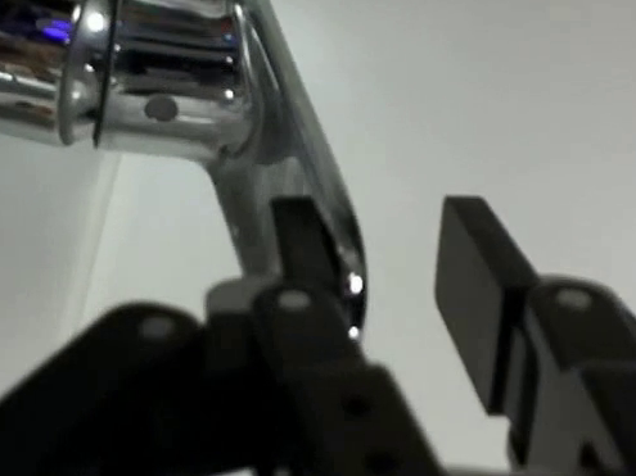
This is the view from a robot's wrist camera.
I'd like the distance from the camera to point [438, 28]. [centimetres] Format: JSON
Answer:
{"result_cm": 27.7}
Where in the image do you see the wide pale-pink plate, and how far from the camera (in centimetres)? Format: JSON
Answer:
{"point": null, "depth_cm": null}
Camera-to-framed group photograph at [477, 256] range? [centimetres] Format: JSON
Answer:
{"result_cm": null}
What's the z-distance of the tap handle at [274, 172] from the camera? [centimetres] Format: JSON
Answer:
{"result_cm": 20.8}
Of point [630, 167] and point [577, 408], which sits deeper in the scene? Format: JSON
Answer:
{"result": "point [630, 167]"}
